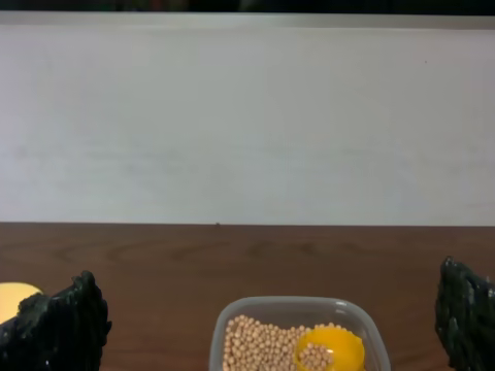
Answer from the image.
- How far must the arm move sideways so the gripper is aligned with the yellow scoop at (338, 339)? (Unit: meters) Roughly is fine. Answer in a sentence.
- The lateral offset of the yellow scoop at (338, 339) from the gripper fingertips is 0.08 m right.
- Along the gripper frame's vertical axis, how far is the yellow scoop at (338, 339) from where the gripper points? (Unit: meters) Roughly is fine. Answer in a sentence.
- The up/down offset of the yellow scoop at (338, 339) from the tool axis, in gripper coordinates, is 0.21 m down.
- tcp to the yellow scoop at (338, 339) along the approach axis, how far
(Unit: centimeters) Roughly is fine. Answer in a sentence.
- The along-axis distance from the fingertips to the yellow scoop at (338, 339) works out to 16 cm.
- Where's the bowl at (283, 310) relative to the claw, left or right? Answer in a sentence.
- To line up with the bowl at (283, 310), the gripper must shift right.
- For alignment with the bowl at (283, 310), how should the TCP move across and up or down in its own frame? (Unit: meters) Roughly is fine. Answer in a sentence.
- Aligning the claw with the bowl at (283, 310) in the end effector's frame takes 0.02 m right and 0.20 m down.
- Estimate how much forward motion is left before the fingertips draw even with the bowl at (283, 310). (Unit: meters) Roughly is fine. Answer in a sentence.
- To be level with the bowl at (283, 310), the gripper must still advance 0.20 m.
